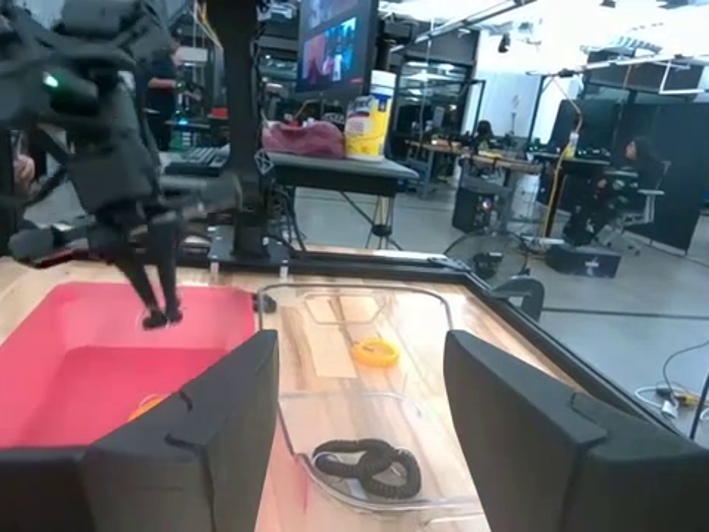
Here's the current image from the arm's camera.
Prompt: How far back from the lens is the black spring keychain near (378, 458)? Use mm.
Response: 371 mm

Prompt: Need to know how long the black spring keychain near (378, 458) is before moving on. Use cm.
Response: 7.9 cm

